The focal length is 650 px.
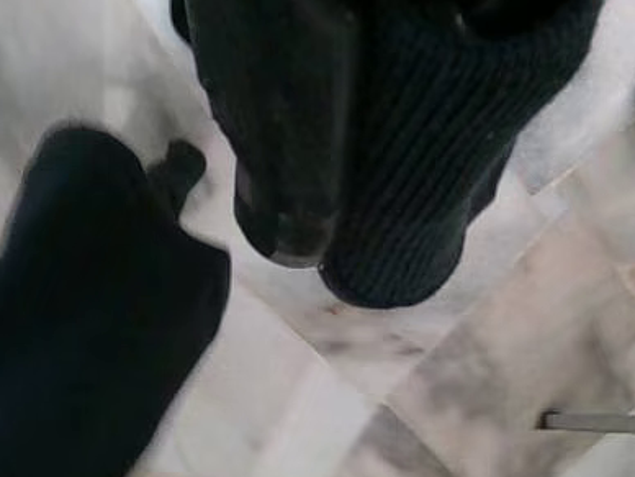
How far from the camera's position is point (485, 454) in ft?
2.891

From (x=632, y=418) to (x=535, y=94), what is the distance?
2.556ft

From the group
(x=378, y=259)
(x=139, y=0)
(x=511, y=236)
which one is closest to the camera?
(x=378, y=259)

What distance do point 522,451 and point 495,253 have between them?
0.306 meters

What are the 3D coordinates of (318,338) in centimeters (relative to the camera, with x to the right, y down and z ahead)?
(0.1, 12.1, 79.7)

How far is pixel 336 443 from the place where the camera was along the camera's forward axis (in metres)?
0.852

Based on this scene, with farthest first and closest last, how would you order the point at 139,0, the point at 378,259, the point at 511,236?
1. the point at 511,236
2. the point at 139,0
3. the point at 378,259

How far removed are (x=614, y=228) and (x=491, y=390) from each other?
0.255 meters

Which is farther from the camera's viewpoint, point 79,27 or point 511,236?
point 511,236

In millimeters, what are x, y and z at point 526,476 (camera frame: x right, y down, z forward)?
(296, 336, 900)

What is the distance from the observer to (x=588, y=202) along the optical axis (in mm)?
764

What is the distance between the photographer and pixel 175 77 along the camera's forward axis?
0.677 m

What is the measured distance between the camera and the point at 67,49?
2.174 ft

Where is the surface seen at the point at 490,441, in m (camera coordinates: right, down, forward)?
(0.236, 0.277, 0.874)

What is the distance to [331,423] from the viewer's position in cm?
84.1

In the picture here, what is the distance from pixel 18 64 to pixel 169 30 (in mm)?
151

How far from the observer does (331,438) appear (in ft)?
2.782

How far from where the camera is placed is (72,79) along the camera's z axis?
26.43 inches

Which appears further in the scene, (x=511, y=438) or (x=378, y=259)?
(x=511, y=438)

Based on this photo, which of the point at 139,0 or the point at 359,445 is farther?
the point at 359,445

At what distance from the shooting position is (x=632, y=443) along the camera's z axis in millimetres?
897

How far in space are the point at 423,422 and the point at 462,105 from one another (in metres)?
0.841

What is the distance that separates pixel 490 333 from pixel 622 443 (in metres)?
0.284
